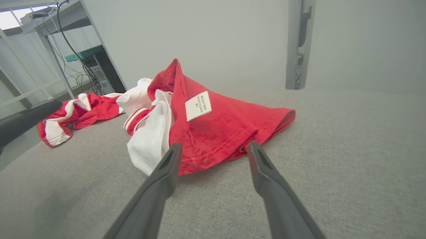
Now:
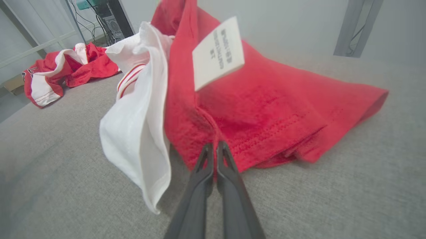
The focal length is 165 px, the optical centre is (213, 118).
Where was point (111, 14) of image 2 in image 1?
[97, 64]
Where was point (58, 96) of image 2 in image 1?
[69, 136]
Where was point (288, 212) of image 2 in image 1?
[243, 180]
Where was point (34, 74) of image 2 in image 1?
[47, 120]
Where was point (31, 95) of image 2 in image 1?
[45, 138]
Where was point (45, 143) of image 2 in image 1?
[67, 172]
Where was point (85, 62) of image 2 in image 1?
[89, 108]
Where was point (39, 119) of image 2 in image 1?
[54, 156]
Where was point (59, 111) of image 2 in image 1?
[72, 148]
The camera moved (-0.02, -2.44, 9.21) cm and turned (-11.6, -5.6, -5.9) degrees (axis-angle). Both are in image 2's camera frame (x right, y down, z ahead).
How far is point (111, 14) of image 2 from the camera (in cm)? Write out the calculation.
Match in image 1: (97, 64)
Lens distortion: small
With the camera's turn undone = (97, 64) rotated by (11.6, 5.6, 5.9) degrees = (118, 17)
Disparity in x = 118 - 111 = 7 px, too small to triangulate
Depth by eye ~ 108.2 cm
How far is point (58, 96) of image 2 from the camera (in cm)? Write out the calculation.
Match in image 1: (69, 136)
Lens distortion: too large to triangulate
Depth by eye ~ 30.1 cm
